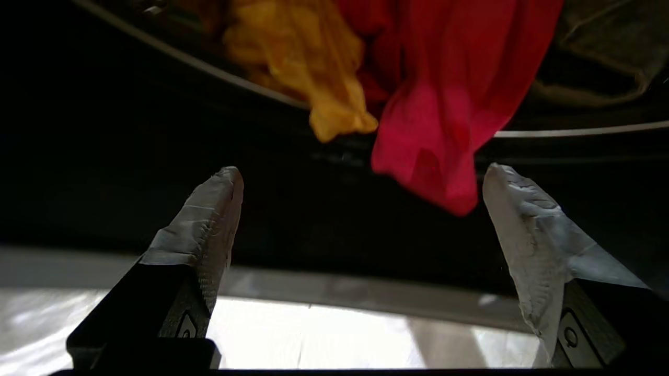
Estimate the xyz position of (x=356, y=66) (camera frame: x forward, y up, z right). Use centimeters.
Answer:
(19.3, 6.9, 1.2)

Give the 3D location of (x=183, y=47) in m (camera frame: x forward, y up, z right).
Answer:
(0.180, 0.074, -0.081)

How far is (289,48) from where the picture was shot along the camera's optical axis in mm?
180

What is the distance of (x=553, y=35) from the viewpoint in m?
0.180

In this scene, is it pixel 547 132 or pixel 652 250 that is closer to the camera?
pixel 652 250

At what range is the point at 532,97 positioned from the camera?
19.4cm

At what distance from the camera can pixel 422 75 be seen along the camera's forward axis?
0.539 ft

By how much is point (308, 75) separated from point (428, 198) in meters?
0.094

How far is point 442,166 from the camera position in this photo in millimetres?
178

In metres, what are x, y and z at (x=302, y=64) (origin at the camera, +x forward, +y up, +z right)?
(0.177, 0.064, -0.017)

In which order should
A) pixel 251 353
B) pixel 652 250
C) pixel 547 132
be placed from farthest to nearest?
1. pixel 251 353
2. pixel 547 132
3. pixel 652 250

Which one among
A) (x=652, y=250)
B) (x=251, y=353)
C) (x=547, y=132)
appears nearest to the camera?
(x=652, y=250)

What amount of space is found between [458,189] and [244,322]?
0.440 metres

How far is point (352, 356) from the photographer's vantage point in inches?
20.14

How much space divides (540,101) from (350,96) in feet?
0.358

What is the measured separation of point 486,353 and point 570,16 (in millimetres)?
506

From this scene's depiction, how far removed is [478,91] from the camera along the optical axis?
0.550ft

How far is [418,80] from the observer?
0.544 feet

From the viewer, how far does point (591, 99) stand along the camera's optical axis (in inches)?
7.00

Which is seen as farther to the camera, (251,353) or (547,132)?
(251,353)

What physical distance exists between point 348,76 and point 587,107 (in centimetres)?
13.3

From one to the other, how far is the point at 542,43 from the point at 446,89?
0.063 meters

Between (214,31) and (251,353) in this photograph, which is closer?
(214,31)
